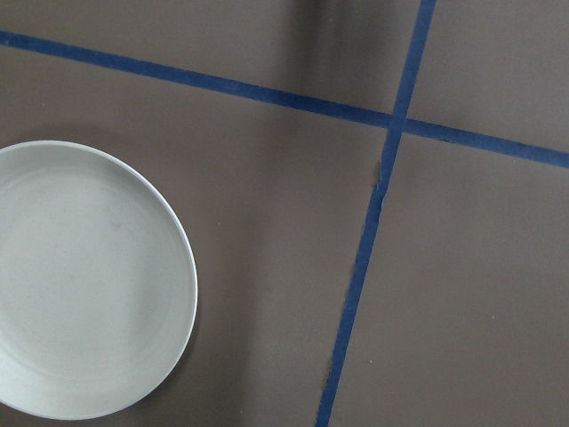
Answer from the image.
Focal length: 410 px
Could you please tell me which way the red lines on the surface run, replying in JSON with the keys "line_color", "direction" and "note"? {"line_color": "blue", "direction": "one runs roughly across the picture and the other roughly up and down, crossing each other", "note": "The lines are blue, not red."}
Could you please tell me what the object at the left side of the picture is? It is a round white plate or shallow dish.
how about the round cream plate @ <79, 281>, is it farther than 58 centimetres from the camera No.
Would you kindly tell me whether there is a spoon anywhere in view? No, there is no spoon in view.
